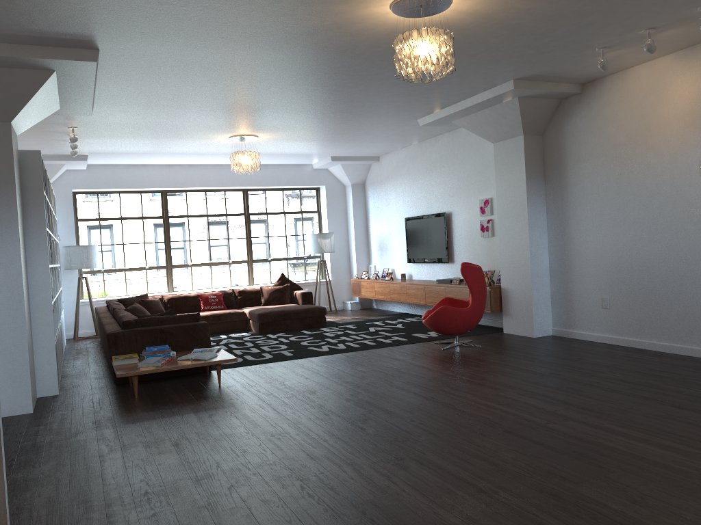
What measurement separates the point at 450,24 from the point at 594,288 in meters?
3.76

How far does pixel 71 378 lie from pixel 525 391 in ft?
16.1

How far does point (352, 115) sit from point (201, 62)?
9.55 ft

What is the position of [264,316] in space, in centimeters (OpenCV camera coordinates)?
(-133, 84, 940)

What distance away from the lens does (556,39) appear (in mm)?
5320

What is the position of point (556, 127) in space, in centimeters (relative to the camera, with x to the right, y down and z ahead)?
(253, -166, 744)

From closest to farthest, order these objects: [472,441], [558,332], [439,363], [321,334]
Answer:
[472,441], [439,363], [558,332], [321,334]

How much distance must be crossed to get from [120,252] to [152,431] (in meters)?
7.27

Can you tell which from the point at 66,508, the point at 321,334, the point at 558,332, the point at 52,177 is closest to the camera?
the point at 66,508

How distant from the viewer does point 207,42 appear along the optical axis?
4.87 meters

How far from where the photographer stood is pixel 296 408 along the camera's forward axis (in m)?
4.93

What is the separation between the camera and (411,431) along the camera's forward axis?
4.14 m

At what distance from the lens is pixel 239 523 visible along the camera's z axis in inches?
114

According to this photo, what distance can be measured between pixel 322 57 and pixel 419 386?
3069 mm

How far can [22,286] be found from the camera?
529 cm

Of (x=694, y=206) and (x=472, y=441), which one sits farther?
(x=694, y=206)

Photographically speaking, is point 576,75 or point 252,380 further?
point 576,75

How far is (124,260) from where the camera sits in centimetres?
1111

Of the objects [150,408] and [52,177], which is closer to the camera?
[150,408]

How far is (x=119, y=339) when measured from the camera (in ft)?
20.6

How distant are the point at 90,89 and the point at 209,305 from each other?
16.9ft

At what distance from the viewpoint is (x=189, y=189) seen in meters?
11.6

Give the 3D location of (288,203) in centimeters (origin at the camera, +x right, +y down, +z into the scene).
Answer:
(-127, -122, 1246)
